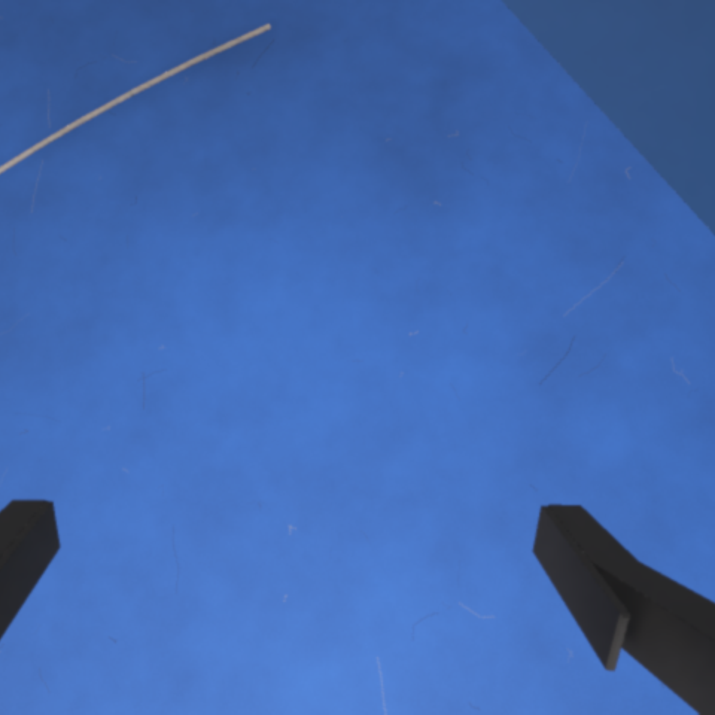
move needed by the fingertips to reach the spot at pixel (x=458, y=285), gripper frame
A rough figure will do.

9 centimeters to the right, 2 centimeters up and 19 centimeters forward.

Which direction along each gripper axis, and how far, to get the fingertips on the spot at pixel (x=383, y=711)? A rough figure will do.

4 centimeters to the right, 16 centimeters down and 8 centimeters forward, gripper frame.

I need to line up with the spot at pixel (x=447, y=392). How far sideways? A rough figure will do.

8 centimeters to the right, roughly.

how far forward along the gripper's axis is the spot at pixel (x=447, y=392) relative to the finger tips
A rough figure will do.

16 centimeters forward.

